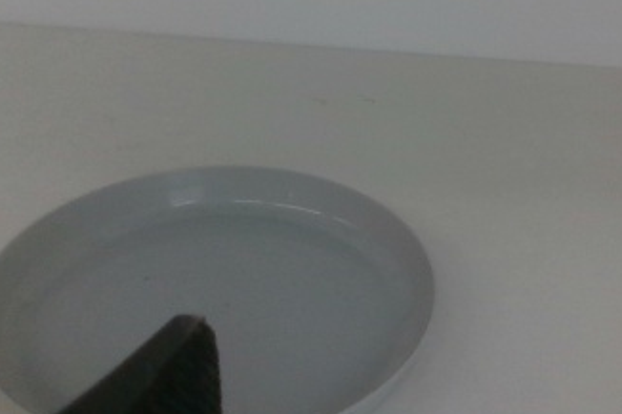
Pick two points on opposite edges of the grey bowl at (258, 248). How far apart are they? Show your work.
Actual size ≈ 18.5 cm
Edges: (9, 248), (406, 363)
Size in the image = √((406 − 9)² + (363 − 248)²) = 413 px
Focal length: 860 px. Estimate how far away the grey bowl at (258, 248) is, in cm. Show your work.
Distance = focal length × actual size ÷ size in the image = 860 × 18.5 ÷ 413 = 38.5 cm
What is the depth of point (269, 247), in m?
0.423
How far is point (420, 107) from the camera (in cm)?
57.6
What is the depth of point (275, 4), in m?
0.640
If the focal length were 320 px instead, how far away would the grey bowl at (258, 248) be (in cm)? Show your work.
Distance = focal length × actual size ÷ size in the image = 320 × 18.5 ÷ 413 = 14.3 cm
